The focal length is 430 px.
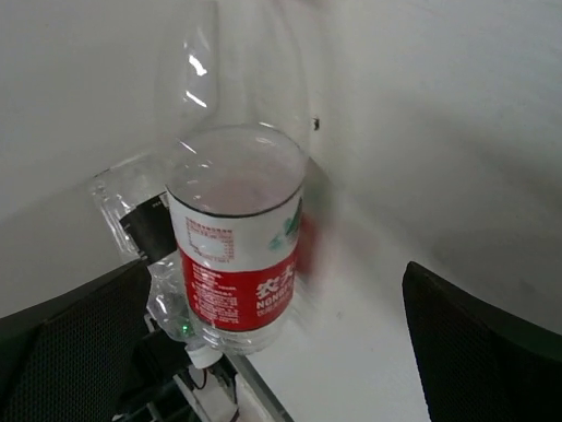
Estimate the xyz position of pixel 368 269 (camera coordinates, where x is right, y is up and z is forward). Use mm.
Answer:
(40, -27, 196)

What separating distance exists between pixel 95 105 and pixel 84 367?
5.26 inches

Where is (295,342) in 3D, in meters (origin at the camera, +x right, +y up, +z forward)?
(0.010, -0.096, 0.309)

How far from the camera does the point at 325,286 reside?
23.5 centimetres

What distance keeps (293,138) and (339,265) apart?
0.220 ft

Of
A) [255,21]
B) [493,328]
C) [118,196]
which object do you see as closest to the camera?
[493,328]

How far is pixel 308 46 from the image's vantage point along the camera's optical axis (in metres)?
0.17

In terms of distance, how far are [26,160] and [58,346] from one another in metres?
0.13

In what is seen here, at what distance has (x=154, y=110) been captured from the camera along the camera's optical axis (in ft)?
0.74

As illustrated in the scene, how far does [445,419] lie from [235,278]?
11.5cm

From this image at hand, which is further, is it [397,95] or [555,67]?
[397,95]

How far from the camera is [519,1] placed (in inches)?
3.91

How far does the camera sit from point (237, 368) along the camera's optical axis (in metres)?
0.48

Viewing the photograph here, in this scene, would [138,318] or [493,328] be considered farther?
[138,318]

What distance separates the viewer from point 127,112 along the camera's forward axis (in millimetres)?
213

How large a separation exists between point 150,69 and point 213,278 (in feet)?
0.34

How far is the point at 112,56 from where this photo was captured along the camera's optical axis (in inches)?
7.63

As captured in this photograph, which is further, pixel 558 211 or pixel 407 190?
pixel 407 190

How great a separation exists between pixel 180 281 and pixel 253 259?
0.522 ft

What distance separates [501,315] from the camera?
0.09m

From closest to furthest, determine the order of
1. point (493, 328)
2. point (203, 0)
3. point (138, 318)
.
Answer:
point (493, 328) → point (138, 318) → point (203, 0)

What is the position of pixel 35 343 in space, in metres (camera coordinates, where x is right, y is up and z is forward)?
(-0.048, -0.026, 0.084)

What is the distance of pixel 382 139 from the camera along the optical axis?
0.15 metres
